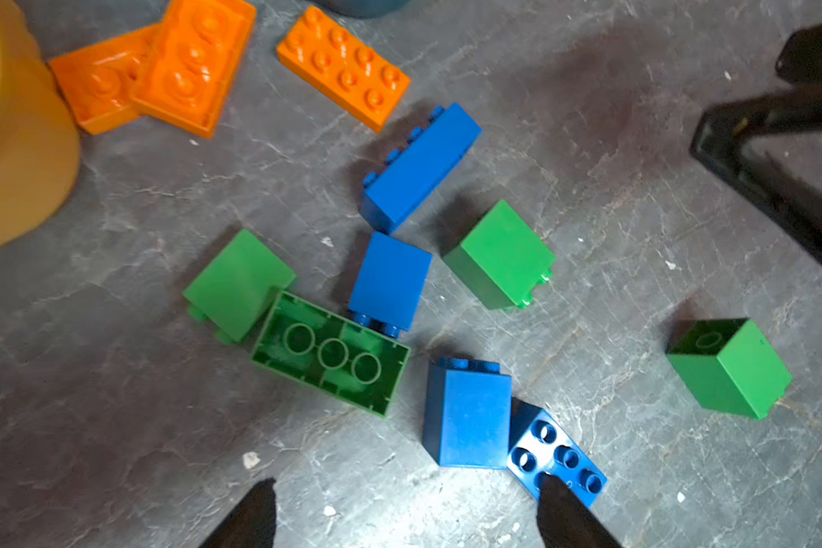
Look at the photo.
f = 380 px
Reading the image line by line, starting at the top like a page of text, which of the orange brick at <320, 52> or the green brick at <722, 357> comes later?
the green brick
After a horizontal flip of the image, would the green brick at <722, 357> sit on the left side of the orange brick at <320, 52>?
yes
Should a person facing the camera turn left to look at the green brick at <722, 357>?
yes
